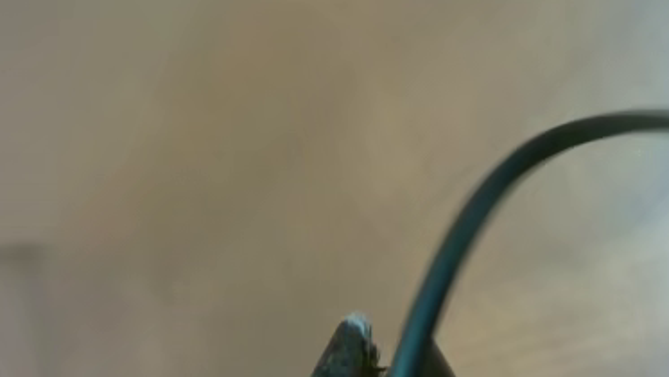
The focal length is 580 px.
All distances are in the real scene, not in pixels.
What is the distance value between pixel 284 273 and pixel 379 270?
10.4 cm

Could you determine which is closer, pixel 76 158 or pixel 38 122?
pixel 38 122

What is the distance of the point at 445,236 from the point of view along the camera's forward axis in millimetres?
348

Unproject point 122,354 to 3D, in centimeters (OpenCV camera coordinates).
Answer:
(-23.9, 18.8, 70.8)

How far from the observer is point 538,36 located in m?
0.291

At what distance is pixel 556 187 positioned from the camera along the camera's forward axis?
0.291 m

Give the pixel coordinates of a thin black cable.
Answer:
(547, 144)

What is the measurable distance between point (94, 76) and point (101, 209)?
0.521ft

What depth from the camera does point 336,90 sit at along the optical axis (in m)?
0.409

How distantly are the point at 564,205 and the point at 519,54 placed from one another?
83mm

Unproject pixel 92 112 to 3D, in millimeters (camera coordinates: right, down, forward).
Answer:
(-291, -94, 733)

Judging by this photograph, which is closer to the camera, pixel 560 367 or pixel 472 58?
pixel 560 367

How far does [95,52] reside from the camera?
2.109ft

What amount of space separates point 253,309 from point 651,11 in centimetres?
37.9

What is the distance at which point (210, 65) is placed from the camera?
529mm

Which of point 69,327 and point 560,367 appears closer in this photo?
point 560,367

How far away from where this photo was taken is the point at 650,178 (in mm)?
256

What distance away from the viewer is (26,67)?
631 millimetres
